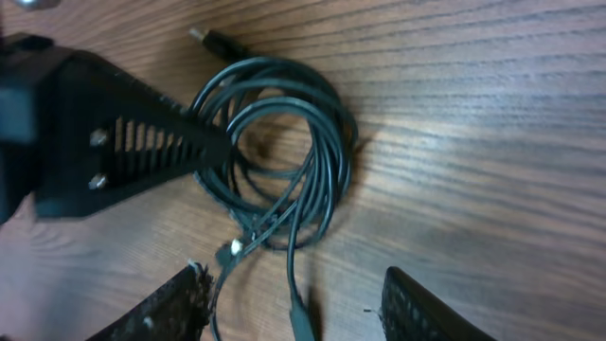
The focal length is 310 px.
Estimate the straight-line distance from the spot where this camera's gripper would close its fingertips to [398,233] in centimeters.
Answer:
9.5

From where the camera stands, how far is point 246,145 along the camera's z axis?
0.222 m

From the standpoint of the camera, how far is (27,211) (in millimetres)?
402

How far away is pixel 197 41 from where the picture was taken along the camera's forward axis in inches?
9.52

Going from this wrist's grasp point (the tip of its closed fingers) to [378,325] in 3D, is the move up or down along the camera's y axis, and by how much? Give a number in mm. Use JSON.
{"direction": "down", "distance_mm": 57}

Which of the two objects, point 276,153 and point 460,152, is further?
point 276,153

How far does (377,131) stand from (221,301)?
0.579 ft

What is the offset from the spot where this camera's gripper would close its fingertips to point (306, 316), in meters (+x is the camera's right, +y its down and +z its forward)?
(0.004, 0.061, 0.104)

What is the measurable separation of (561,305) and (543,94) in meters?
0.096

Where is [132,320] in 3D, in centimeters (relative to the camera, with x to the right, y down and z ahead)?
(-3.4, 3.0, 6.1)

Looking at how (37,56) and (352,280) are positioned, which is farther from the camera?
(352,280)

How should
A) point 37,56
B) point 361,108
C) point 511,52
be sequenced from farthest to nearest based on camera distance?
1. point 361,108
2. point 511,52
3. point 37,56

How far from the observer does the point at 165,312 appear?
66mm

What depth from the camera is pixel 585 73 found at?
0.132 meters

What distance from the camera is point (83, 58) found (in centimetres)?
13.1

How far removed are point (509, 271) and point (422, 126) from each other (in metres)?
0.083

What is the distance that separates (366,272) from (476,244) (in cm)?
6.1

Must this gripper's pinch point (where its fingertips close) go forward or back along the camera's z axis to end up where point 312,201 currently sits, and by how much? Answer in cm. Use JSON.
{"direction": "forward", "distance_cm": 8.1}

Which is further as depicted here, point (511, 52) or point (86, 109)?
point (511, 52)

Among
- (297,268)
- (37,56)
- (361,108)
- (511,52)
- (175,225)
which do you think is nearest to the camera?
(37,56)

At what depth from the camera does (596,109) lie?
0.130 metres

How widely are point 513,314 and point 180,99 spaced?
0.860 feet

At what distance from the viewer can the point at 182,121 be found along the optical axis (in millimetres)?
150

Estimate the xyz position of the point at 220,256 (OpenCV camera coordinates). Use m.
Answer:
(-0.061, 0.067, 0.234)

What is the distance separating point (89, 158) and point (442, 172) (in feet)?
0.552

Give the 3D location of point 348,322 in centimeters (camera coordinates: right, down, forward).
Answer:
(3.0, 9.5, 18.9)

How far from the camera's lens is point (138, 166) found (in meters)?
0.152
